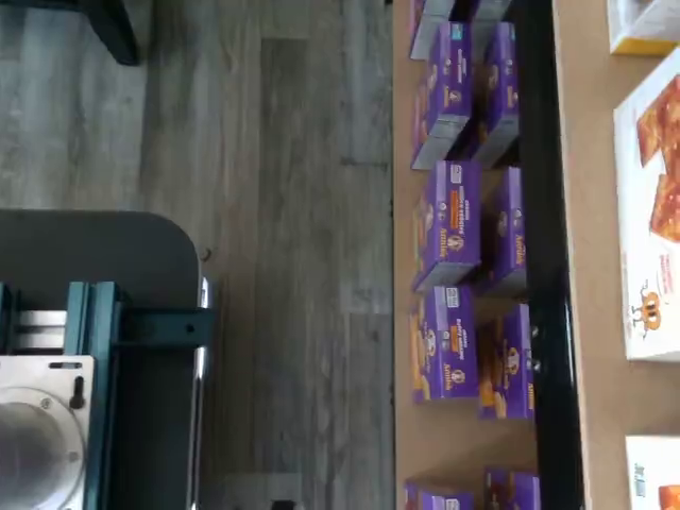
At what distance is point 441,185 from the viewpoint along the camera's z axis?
0.83 m

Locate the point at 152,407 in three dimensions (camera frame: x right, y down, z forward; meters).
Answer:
(-0.214, 0.153, 0.701)

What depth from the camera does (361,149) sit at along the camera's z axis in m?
1.13

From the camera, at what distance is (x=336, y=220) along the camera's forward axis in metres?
1.10

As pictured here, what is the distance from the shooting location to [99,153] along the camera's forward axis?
110.1 centimetres

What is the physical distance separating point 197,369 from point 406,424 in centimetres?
35.9

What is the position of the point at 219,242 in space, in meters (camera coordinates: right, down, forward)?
(-0.218, -0.040, 1.074)

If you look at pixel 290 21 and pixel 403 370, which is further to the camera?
pixel 290 21

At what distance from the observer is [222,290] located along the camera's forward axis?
41.51 inches

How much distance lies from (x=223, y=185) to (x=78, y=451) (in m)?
0.57

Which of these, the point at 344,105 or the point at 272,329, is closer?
the point at 272,329

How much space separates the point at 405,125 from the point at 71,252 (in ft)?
1.91

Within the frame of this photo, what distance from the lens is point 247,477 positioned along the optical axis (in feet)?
3.23

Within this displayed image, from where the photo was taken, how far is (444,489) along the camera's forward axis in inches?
31.14

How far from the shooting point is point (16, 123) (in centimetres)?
110.8

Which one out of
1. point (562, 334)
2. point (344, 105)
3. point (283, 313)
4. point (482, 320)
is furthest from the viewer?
point (344, 105)

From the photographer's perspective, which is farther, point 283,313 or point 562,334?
point 283,313

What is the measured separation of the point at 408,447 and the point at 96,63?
2.785 feet

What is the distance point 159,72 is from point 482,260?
0.66 meters

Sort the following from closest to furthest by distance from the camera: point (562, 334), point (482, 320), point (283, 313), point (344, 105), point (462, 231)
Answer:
1. point (562, 334)
2. point (462, 231)
3. point (482, 320)
4. point (283, 313)
5. point (344, 105)

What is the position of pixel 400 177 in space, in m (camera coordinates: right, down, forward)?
(0.084, -0.146, 1.051)

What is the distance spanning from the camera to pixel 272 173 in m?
1.11

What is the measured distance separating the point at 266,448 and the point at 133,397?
1.128 ft
